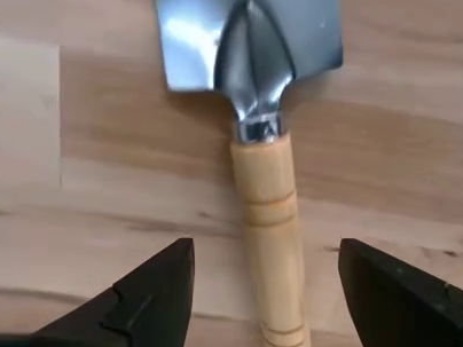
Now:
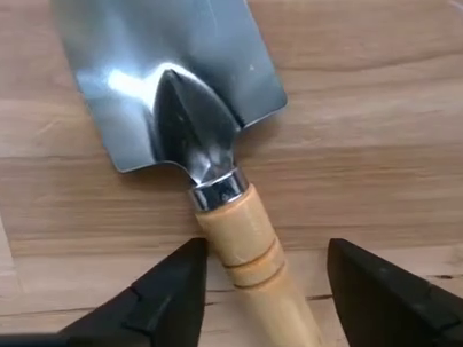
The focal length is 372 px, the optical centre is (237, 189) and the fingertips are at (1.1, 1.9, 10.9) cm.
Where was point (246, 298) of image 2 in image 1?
[252, 236]
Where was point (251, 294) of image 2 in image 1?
[258, 233]
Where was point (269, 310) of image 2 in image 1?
[270, 252]
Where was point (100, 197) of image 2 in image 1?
[148, 109]
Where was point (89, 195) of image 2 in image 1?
[139, 105]
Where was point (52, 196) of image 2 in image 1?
[106, 99]
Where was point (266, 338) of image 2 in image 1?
[259, 278]
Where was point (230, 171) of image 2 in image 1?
[275, 113]
